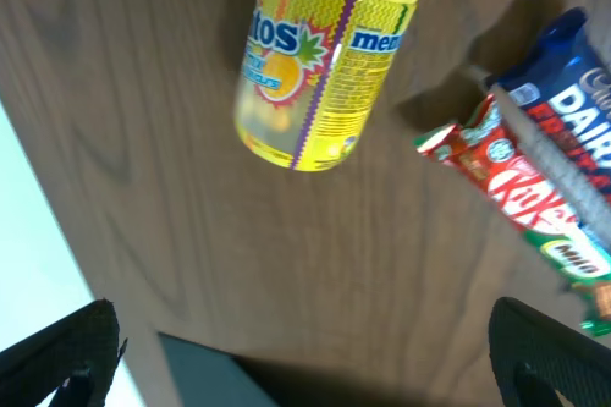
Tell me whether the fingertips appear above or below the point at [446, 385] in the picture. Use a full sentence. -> The fingertips appear above the point at [446, 385] in the picture.
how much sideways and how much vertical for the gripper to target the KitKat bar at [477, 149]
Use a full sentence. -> The in-plane displacement between the gripper axis and the KitKat bar at [477, 149] amounts to 3.0 in to the right and 0.6 in up.
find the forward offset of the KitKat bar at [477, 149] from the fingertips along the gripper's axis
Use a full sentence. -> For the fingertips to be even with the KitKat bar at [477, 149], the arm must advance 3.5 in.
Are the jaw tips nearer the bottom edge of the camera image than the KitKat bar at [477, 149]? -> Yes.
